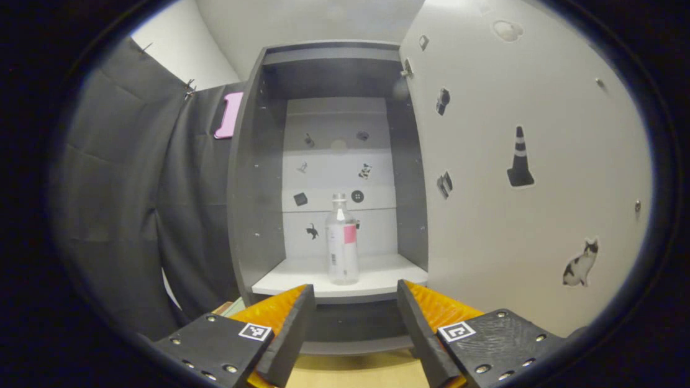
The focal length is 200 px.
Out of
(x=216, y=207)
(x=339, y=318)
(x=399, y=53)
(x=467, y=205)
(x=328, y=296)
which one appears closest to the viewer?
(x=467, y=205)

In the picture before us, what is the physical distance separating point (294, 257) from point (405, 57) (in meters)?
0.739

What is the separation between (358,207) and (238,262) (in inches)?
16.22

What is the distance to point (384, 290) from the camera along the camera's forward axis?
33.6cm

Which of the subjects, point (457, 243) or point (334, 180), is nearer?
point (457, 243)

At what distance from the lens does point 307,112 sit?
0.669m

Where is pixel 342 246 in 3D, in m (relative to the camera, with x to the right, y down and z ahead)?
(-0.005, 0.114, 0.369)

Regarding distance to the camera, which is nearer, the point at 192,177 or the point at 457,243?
the point at 457,243

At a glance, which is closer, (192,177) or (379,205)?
(379,205)

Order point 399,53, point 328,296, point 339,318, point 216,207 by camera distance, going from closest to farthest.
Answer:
point 328,296
point 399,53
point 339,318
point 216,207

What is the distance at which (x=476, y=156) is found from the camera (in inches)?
7.83

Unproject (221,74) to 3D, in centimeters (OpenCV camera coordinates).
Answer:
(-159.8, -166.2, 169.1)

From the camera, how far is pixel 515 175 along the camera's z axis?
0.139 m

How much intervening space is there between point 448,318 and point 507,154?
17.7cm

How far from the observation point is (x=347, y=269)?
37.0 centimetres

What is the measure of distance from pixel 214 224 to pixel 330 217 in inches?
29.01

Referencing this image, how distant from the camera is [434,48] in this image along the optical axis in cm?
22.2

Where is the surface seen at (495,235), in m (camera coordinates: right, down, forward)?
(0.167, 0.056, 0.170)

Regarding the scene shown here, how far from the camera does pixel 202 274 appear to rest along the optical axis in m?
0.761

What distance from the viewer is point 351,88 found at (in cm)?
59.1

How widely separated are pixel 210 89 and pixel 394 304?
1679 millimetres

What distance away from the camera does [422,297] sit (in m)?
0.112

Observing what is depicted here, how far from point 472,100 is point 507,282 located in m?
0.248
